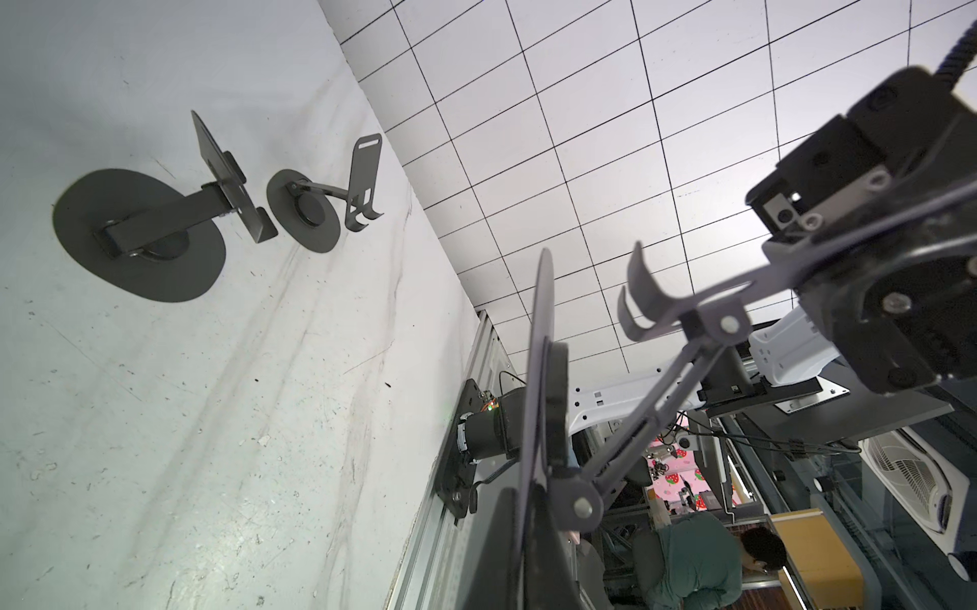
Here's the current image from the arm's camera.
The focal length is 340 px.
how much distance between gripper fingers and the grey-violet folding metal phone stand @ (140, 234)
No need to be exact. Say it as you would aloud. two hundred sixty-eight millimetres
